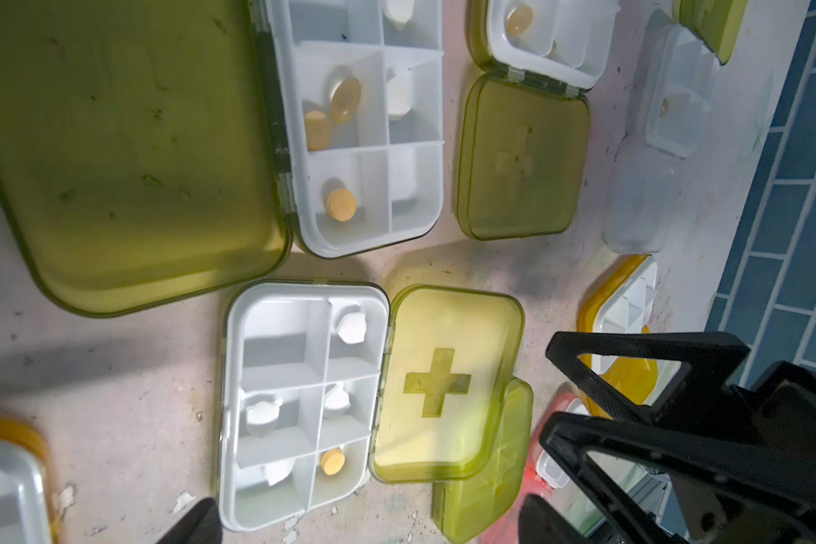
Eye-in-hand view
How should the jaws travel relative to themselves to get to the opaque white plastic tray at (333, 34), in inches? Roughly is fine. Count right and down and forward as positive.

0, -4, 3

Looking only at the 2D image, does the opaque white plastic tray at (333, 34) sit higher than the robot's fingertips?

yes

